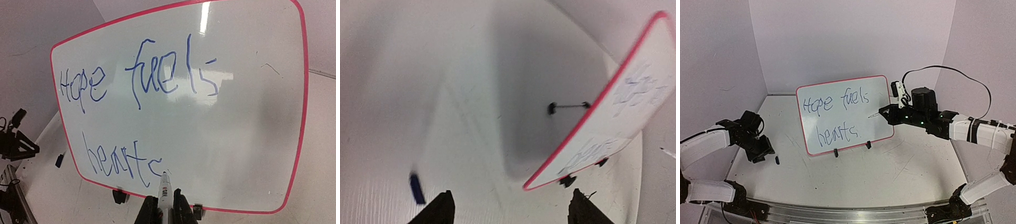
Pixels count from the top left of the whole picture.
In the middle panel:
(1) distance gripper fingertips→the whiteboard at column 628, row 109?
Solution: about 23.5 cm
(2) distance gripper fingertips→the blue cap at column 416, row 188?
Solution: about 18.3 cm
